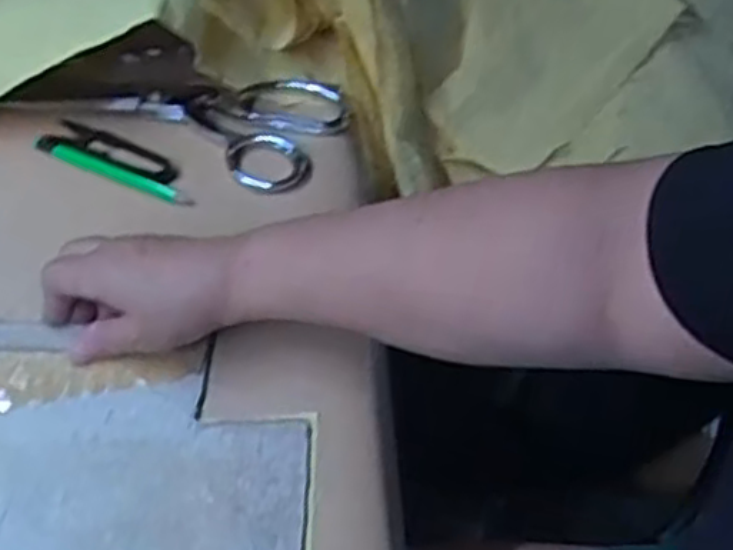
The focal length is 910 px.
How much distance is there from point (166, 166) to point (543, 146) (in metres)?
0.25

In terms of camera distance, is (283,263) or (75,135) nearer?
(283,263)

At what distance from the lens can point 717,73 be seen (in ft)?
2.11

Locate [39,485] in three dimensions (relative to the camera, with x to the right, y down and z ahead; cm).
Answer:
(-15.7, 10.1, 43.4)

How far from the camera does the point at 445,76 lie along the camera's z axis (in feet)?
1.97

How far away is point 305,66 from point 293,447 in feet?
0.87

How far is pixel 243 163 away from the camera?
0.55 m

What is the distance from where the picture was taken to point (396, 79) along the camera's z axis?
56.7 cm

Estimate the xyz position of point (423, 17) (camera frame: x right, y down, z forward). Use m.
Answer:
(0.037, -0.168, 0.593)

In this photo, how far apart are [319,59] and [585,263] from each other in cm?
28.7

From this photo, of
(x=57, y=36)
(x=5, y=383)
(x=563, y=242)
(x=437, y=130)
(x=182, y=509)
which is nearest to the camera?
(x=563, y=242)

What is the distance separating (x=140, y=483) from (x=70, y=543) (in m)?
0.04

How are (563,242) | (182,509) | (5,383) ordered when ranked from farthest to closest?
(5,383) > (182,509) > (563,242)

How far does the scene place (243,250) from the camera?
1.422 ft

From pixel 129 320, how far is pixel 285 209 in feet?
0.44

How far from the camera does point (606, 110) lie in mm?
616

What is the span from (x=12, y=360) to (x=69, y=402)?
0.04 m

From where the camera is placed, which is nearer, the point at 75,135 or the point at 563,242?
the point at 563,242

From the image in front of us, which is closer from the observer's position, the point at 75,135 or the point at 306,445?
the point at 306,445

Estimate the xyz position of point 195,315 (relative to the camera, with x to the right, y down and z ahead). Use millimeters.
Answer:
(-83, 19, 435)

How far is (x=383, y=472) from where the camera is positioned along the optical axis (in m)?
0.44

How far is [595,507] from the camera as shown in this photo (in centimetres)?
68.0

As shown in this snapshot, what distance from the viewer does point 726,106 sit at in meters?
0.64
